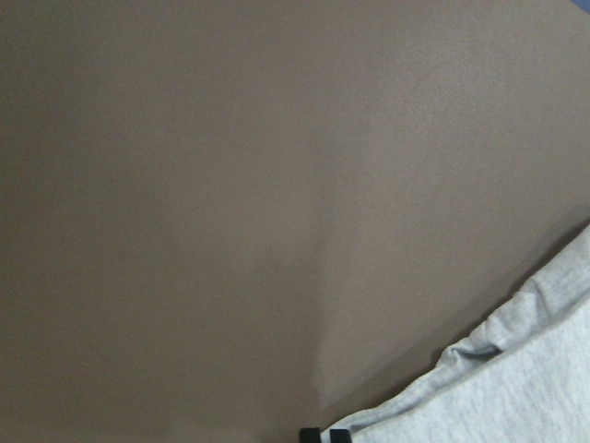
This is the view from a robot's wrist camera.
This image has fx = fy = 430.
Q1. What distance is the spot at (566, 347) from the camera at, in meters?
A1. 0.17

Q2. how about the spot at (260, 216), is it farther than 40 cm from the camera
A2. no

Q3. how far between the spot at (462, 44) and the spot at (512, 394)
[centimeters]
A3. 15

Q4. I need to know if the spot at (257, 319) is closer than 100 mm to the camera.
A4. no

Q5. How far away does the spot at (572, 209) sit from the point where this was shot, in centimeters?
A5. 20

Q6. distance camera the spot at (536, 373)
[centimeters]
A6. 17

